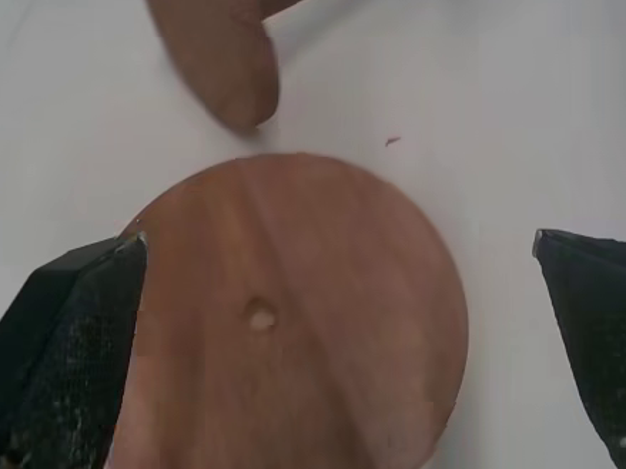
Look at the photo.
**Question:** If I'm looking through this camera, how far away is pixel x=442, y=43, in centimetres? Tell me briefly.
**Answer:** Looks like 26.1 cm.

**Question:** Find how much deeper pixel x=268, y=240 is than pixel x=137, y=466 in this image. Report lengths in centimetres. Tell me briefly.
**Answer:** 2.9 cm more distance.

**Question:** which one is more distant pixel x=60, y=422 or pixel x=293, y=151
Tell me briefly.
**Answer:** I think pixel x=293, y=151.

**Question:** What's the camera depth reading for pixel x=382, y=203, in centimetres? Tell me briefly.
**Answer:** 21.5 cm from the camera.

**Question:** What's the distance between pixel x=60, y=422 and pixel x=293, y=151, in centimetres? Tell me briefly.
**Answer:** They're about 18.9 cm apart.

